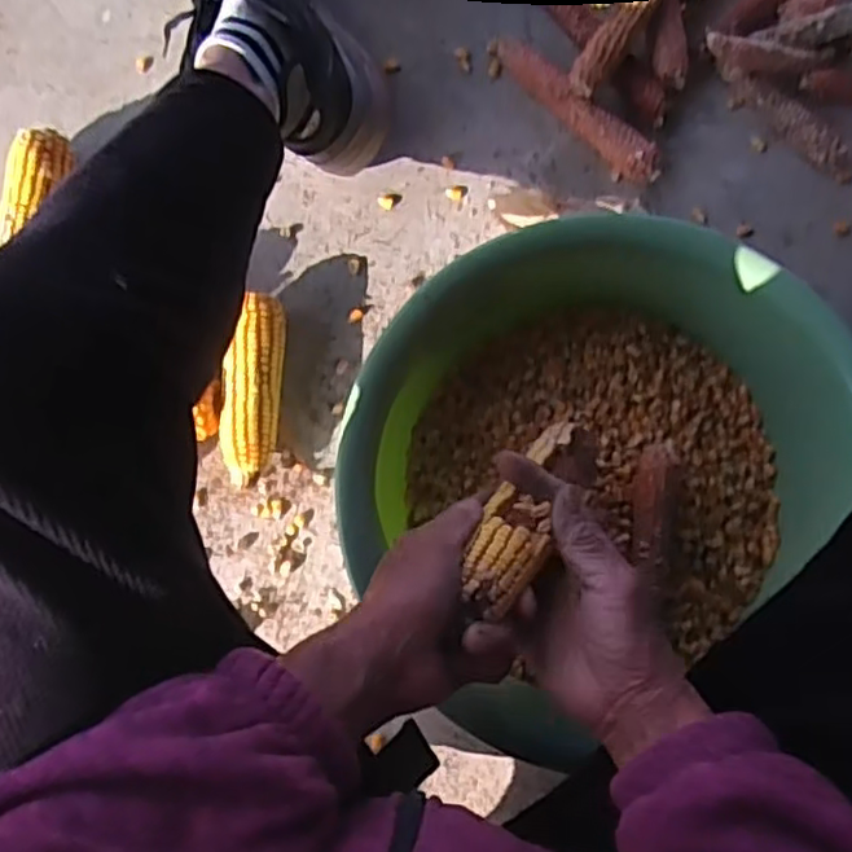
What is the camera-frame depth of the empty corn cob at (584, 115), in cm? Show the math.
Edges: (496, 50), (657, 175)
True size across the view ≈ 16.5 cm
Apparent size = sqrt((657 - 496)^2 + (175 - 50)^2) = 204 px
Focal length ≈ 830 px
Depth = focal length * true size / apparent size = 830 * 16.5 / 204 = 67.1 cm
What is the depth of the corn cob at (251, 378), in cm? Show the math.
Edges: (259, 292), (243, 487)
True size across the view ≈ 15.2 cm
Apparent size = sqrt((259 - 243)^2 + (487 - 292)^2) = 196 px
Depth = focal length * true size / apparent size = 830 * 15.2 / 196 = 64.4 cm
